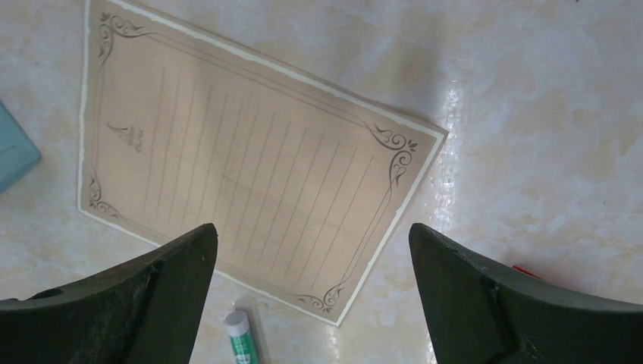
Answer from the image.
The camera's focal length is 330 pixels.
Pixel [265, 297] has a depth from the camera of 287 mm.
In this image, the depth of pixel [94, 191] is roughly 280 mm.
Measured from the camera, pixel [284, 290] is 279 mm away.
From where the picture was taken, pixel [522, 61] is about 184 mm away.
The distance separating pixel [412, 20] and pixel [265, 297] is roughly 240 mm.
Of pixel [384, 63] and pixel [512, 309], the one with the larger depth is pixel [384, 63].
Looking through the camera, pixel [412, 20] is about 187 mm away.
